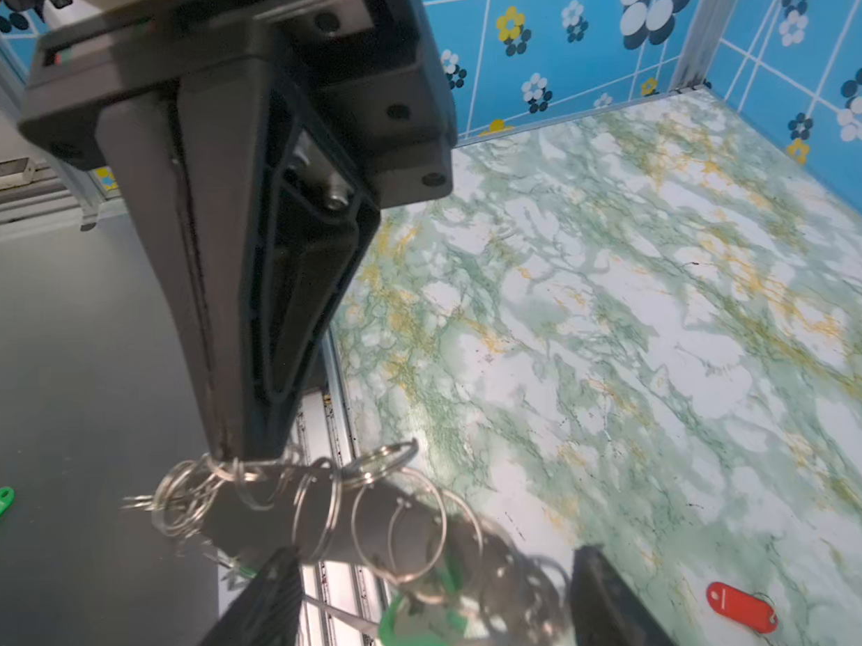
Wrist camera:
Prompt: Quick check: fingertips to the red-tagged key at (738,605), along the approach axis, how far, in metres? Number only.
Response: 0.17

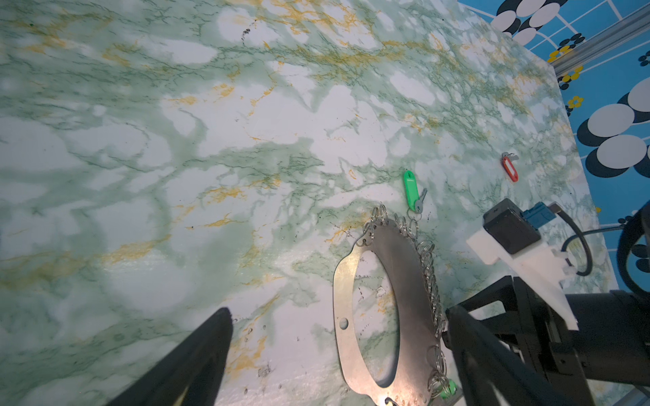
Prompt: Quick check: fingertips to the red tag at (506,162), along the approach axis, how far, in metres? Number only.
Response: 0.30

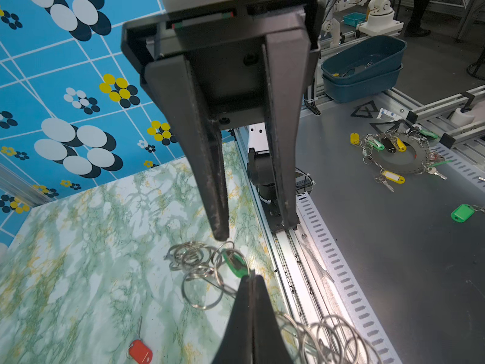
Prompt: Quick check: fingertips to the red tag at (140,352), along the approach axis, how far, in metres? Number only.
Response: 0.14

